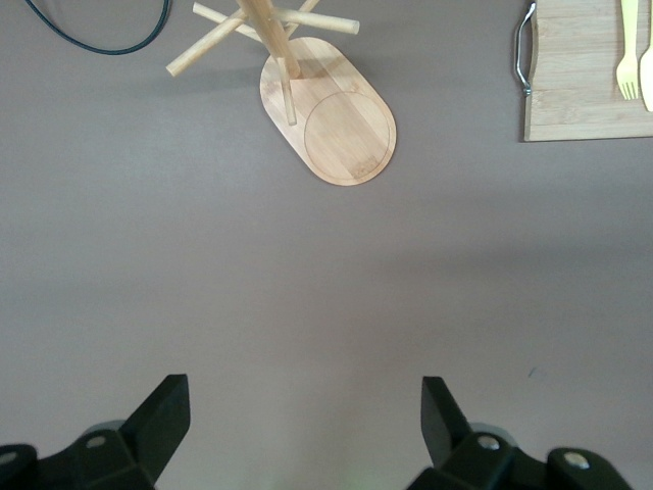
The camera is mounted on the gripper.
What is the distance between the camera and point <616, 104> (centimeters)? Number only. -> 53.0
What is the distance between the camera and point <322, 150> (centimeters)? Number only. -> 56.0
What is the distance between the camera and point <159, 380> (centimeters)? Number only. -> 65.1
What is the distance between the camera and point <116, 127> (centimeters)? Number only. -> 57.1
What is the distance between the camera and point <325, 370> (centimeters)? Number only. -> 63.9
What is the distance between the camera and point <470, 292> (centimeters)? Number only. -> 60.6
